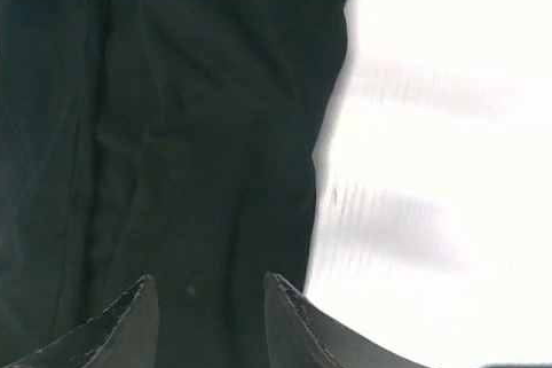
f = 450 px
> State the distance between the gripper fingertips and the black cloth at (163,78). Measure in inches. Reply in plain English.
Straight-line range from the fingertips to the black cloth at (163,78): 5.3 in.
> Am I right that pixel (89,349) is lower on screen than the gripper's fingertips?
Yes.
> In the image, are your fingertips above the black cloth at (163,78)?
No.
